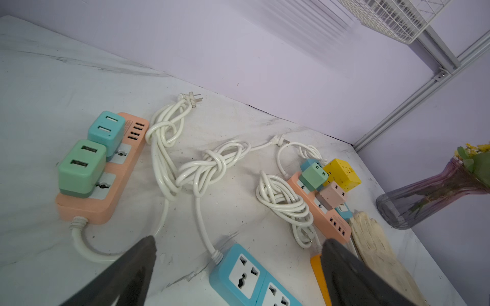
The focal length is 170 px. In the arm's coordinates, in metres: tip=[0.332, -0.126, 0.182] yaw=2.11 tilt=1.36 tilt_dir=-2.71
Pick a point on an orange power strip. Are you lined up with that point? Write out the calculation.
Orange power strip: pixel (96, 207)
Where the gripper would land if lowered straight down: below the image
Offset right in the image ~ -0.114 m
Offset up in the image ~ 0.067 m
Image right, in the arm's axes = (cos(yaw), sin(yaw)) = (cos(2.11), sin(2.11)) = (-0.513, 0.858)
Image up, in the arm's axes = (-sin(yaw), cos(yaw)) = (-0.858, -0.513)
Move = offset right * image right + offset up * image up = -0.114 * (-0.513, 0.858) + 0.067 * (-0.858, -0.513) = (0.001, -0.132) m
New position = tip + move = (0.332, -0.126) + (0.001, -0.132) = (0.333, -0.258) m
Length of the move = sqrt(0.001**2 + (-0.132)**2) = 0.132 m
Lined up (within 0.02 m)? 0.132 >= 0.02, so no
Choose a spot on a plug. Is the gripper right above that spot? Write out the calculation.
Plug: pixel (80, 168)
Where the gripper would land if lowered straight down: below the image
Offset right in the image ~ -0.129 m
Offset up in the image ~ 0.076 m
Image right, in the arm's axes = (cos(yaw), sin(yaw)) = (cos(2.11), sin(2.11)) = (-0.513, 0.858)
Image up, in the arm's axes = (-sin(yaw), cos(yaw)) = (-0.858, -0.513)
Move = offset right * image right + offset up * image up = -0.129 * (-0.513, 0.858) + 0.076 * (-0.858, -0.513) = (0.001, -0.150) m
New position = tip + move = (0.332, -0.126) + (0.001, -0.150) = (0.333, -0.276) m
Length of the move = sqrt(0.001**2 + (-0.150)**2) = 0.150 m
Lined up (within 0.02 m)? 0.150 >= 0.02, so no
